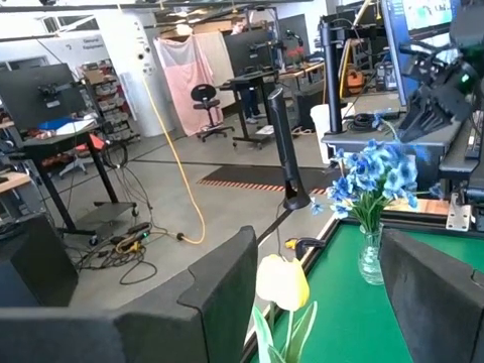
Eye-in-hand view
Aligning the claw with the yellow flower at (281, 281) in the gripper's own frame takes 0.7 in to the left and 5.6 in down.
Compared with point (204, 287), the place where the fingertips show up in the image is higher.
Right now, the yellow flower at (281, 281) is 8.7 in from the gripper tips.
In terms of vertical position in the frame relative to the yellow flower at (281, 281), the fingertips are further up.
